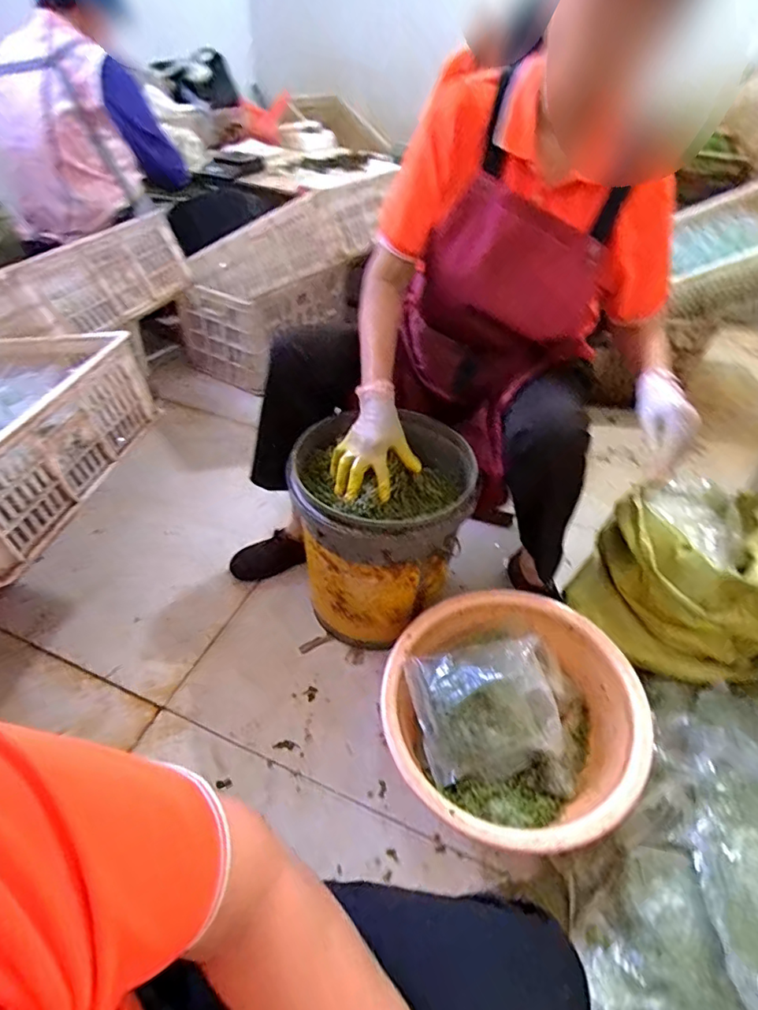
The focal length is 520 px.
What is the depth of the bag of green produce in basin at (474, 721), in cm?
79.8
